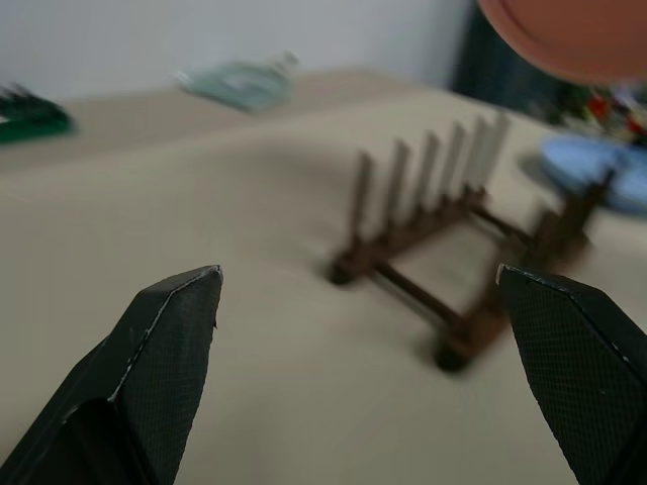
The depth at point (343, 249) is 29.1 cm.
From where the picture was taken, point (211, 323) is about 9.6 cm away.
The vector from point (517, 234) to point (343, 249) has a length of 18.0 cm.
From where the picture was taken, point (324, 265) is about 30.1 cm away.
The estimated depth of point (397, 365) from the camera is 23.1 cm.
Seen from the camera, point (541, 402) lies at a depth of 8.5 cm.
Point (517, 234) has a depth from the camera of 36.5 cm.
